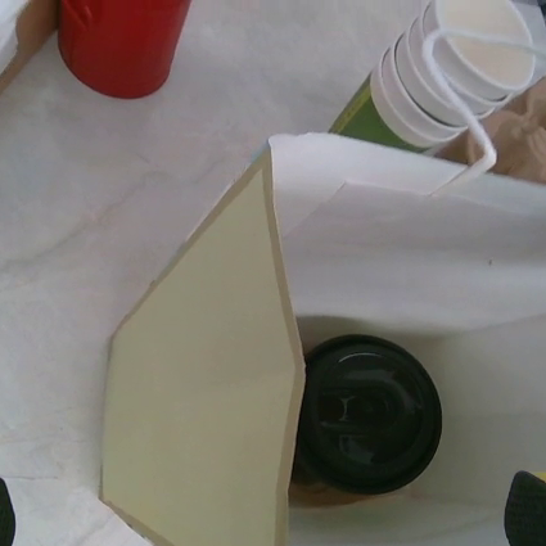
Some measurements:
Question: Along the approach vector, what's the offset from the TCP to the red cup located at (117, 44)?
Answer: 33.1 centimeters.

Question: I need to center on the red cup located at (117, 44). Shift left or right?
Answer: Left.

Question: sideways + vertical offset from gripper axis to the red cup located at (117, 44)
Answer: 9.7 centimeters left, 8.6 centimeters up.

